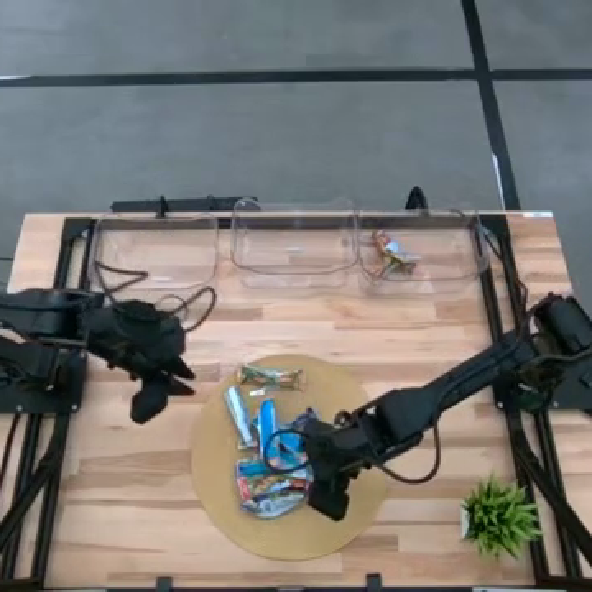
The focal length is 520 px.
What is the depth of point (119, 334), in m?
0.676
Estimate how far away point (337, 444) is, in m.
0.706
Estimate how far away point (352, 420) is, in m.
0.901
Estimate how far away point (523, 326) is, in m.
0.660
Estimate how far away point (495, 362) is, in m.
0.661
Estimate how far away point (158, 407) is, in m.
0.731
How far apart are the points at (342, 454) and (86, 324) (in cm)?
38.7
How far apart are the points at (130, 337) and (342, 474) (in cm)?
40.3
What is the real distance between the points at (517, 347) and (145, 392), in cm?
50.1
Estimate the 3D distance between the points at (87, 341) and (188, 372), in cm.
20.6
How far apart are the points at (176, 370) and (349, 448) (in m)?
0.308
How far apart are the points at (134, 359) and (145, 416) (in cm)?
8.4
